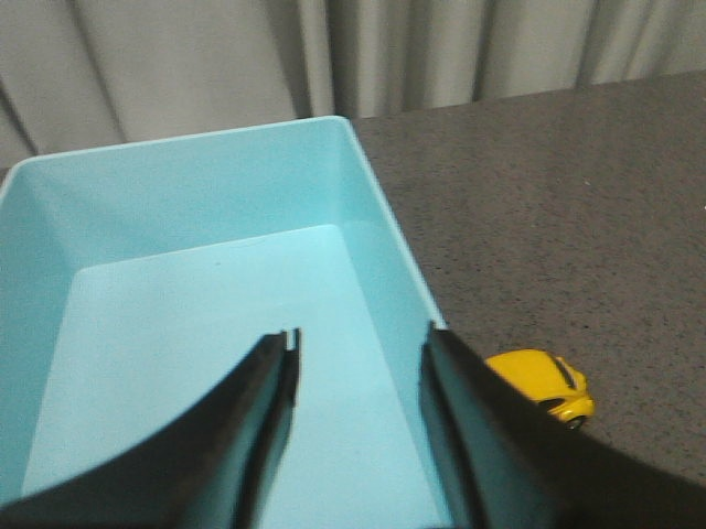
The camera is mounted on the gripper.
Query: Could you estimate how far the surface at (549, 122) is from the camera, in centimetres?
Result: The camera is 61.2 cm from the surface at (549, 122).
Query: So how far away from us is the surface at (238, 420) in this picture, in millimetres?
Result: Maybe 80 mm.
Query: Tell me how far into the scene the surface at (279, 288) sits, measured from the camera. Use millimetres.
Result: That's 420 mm.
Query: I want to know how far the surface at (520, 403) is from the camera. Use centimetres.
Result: Close to 8.4 cm.
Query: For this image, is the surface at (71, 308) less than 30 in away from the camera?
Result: Yes
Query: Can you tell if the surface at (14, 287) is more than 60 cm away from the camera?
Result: No
